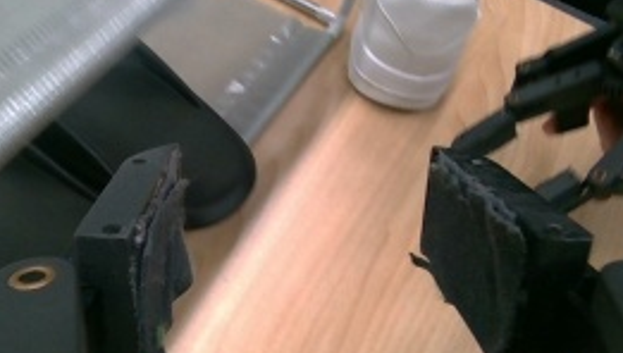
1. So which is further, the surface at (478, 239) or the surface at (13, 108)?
The surface at (13, 108).
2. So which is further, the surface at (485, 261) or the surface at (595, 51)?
The surface at (595, 51).
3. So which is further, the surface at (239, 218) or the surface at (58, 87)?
The surface at (239, 218).
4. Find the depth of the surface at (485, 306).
About 8.8 cm.
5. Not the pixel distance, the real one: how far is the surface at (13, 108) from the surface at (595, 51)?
About 29.5 cm.
